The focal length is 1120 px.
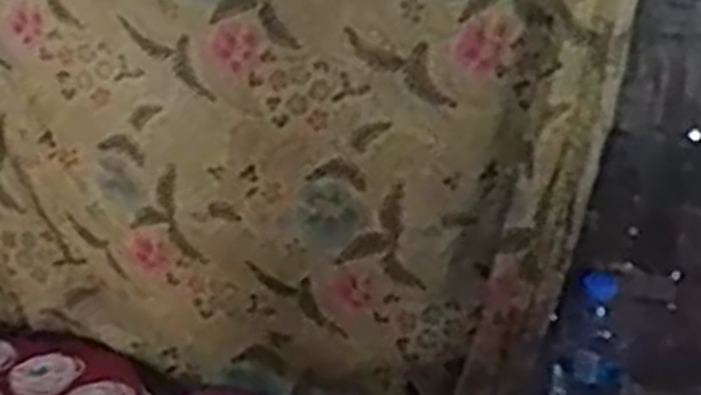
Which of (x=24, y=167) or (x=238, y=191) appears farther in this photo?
(x=24, y=167)

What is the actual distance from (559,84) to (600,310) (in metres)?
0.274

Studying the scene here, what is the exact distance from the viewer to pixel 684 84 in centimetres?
102.5

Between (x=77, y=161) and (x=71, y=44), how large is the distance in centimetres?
13.5

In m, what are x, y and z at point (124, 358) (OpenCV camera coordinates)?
(-0.246, 0.175, 1.193)

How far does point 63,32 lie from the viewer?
1.134 metres

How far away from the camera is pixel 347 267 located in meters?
1.079

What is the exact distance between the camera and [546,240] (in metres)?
0.993

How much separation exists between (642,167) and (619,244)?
3.15 inches

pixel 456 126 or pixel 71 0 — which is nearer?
pixel 456 126

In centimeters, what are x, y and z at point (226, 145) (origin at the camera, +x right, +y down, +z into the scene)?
(-12.0, -5.1, 108.4)

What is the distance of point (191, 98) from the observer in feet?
3.563

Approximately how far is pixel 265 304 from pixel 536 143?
337 millimetres

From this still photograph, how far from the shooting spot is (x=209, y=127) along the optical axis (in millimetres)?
1086

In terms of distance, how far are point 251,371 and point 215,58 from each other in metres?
0.342

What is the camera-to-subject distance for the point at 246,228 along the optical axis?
1.099 metres

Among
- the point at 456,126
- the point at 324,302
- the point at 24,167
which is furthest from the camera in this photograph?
the point at 24,167

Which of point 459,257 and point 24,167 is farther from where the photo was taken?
point 24,167

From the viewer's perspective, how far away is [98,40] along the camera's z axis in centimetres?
111.7

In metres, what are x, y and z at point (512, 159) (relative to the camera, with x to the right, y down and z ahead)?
(0.145, -0.034, 1.032)

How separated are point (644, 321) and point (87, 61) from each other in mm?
612

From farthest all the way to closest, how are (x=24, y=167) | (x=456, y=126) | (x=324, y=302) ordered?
(x=24, y=167)
(x=324, y=302)
(x=456, y=126)

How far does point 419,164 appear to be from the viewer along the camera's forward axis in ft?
3.354
